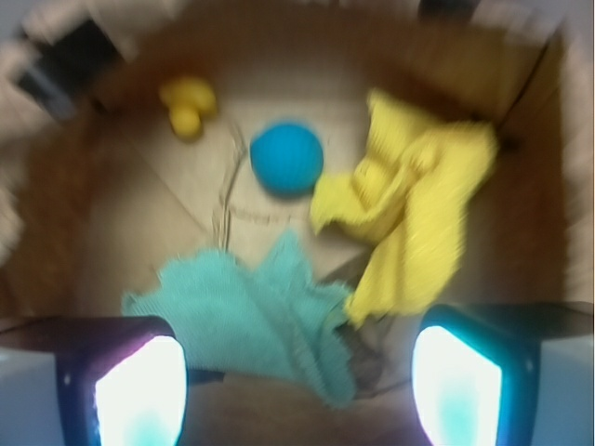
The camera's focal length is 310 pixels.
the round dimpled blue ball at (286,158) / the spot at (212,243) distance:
67 mm
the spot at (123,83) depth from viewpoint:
163 mm
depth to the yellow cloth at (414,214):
122 mm
